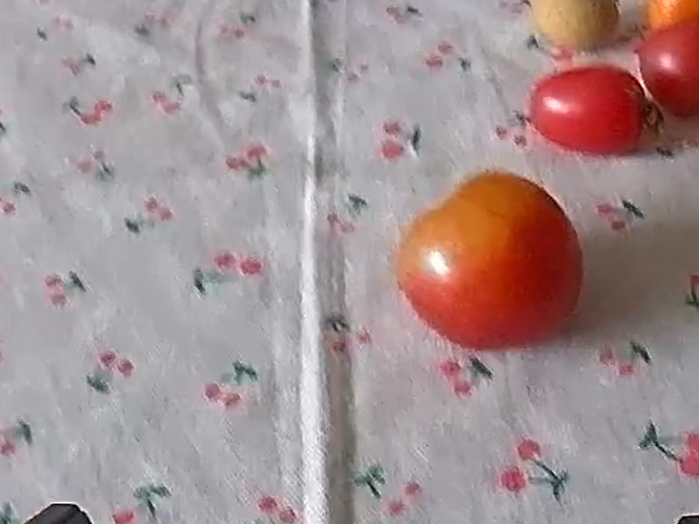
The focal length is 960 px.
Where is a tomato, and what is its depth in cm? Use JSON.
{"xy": [490, 265], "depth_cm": 21.4}
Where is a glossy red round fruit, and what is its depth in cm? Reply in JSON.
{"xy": [681, 63], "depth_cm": 27.2}
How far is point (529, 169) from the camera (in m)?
0.274
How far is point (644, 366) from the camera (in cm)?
23.1
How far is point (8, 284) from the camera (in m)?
0.262
